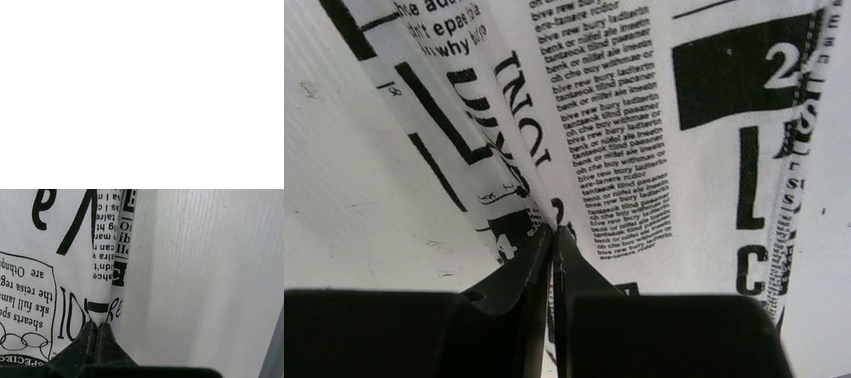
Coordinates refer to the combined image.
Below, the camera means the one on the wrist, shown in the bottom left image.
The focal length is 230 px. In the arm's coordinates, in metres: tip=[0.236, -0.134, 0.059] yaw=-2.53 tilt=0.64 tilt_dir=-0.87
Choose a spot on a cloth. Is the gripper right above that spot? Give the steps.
Cloth: at (12, 247)
Spot straight below the gripper: (103, 317)
Offset right in the image ≈ -0.071 m
Offset up in the image ≈ 0.051 m
Image right, in the arm's axes = (cos(yaw), sin(yaw)) = (cos(-2.53), sin(-2.53)) = (-0.819, -0.574)
Image up, in the arm's axes = (-sin(yaw), cos(yaw)) = (0.574, -0.819)
Move = offset right · image right + offset up · image up = -0.071 · (-0.819, -0.574) + 0.051 · (0.574, -0.819) = (0.087, -0.001) m
Target = tip + move = (0.236, -0.134) + (0.087, -0.001) = (0.323, -0.135) m
Length of the move = √(0.087² + (-0.001)²) = 0.087 m
Lined up (within 0.02 m)? 0.087 ≥ 0.02, so no
